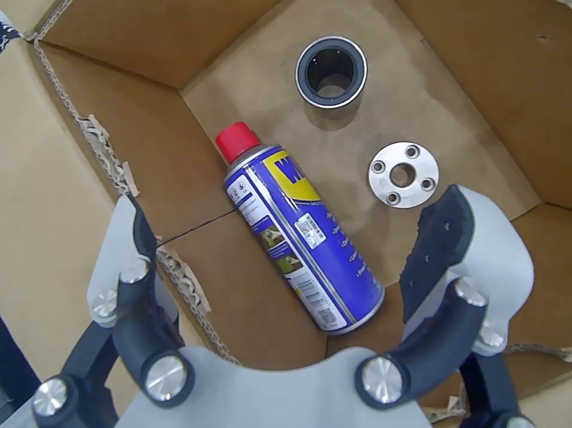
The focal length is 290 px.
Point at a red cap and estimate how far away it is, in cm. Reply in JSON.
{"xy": [237, 137], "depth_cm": 25.1}
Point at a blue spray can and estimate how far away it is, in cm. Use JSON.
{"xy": [266, 185], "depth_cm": 22.8}
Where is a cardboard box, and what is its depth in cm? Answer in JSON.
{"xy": [168, 6], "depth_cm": 20.0}
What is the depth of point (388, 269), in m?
0.273
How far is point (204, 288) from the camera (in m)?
0.177
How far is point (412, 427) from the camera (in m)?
0.051
